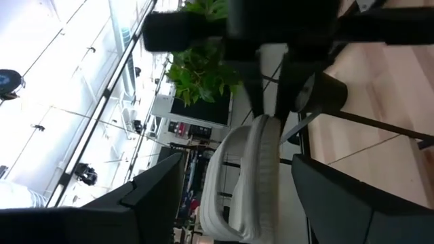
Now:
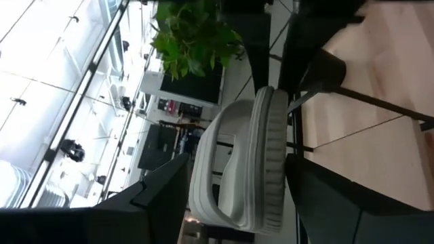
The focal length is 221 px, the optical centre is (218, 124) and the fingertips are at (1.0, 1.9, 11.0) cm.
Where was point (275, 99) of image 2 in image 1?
[268, 126]
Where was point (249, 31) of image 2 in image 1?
[246, 71]
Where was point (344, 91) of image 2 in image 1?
[343, 114]
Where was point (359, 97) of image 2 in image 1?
[357, 120]
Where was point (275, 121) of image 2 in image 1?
[268, 144]
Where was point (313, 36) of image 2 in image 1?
[299, 75]
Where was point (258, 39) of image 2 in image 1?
[253, 78]
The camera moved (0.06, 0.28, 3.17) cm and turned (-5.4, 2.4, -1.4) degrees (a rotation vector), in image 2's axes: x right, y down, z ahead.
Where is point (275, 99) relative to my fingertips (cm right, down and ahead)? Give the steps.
In image 1: (268, 126)
Lens distortion: small, but there's too little parallax to triangulate reliably
Estimated depth ~ 12.5 cm
Right of the camera = (x - centre x) * depth / focal length = (275 - 218) * 12.5 / 221 = 3.2 cm
Down from the camera = (y - centre y) * depth / focal length = (99 - 124) * 12.5 / 221 = -1.4 cm
Offset = (right, down, depth) - fingertips = (3.2, -1.4, 12.5) - (1.0, 1.9, 11.0) = (2.2, -3.3, 1.5) cm
Would the fingertips close on that exact spot? no
